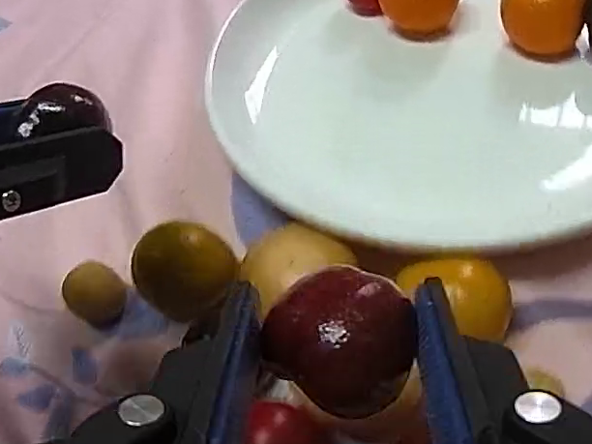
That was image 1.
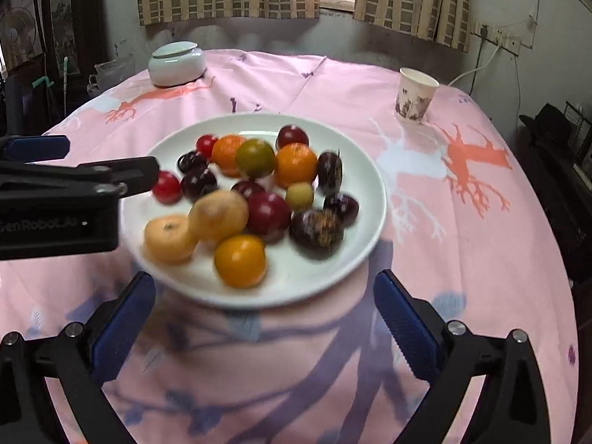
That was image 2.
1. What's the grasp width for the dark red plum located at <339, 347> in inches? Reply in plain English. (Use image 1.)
The true width of the dark red plum located at <339, 347> is 1.2 inches.
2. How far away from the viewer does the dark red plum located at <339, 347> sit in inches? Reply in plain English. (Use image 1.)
Relative to the camera, the dark red plum located at <339, 347> sits at a depth of 4.1 inches.
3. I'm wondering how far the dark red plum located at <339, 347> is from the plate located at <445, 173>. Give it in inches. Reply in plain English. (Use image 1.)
Between the plate located at <445, 173> and the dark red plum located at <339, 347>, the distance is 6.4 inches.
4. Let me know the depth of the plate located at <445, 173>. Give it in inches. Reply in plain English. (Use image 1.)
The plate located at <445, 173> appears at a camera distance of 10.2 inches.
